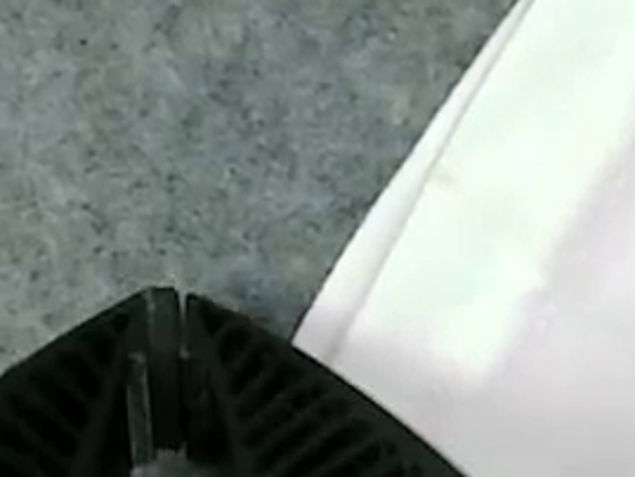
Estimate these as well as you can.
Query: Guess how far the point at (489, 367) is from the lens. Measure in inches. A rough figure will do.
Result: The point at (489, 367) appears at a camera distance of 5 in.
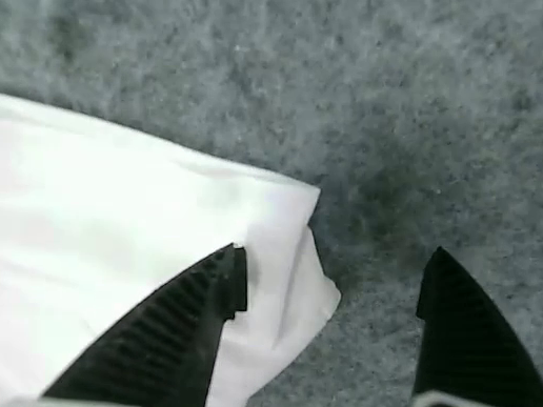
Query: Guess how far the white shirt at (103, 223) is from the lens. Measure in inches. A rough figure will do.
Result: The white shirt at (103, 223) appears at a camera distance of 5 in.
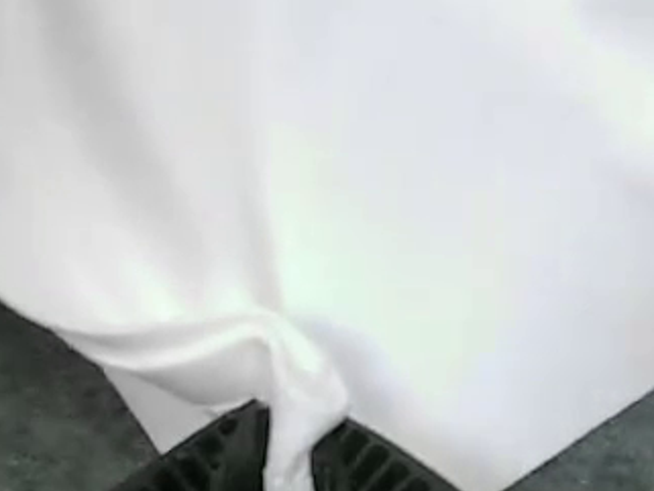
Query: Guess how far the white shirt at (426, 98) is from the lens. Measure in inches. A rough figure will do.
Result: The white shirt at (426, 98) appears at a camera distance of 5 in.
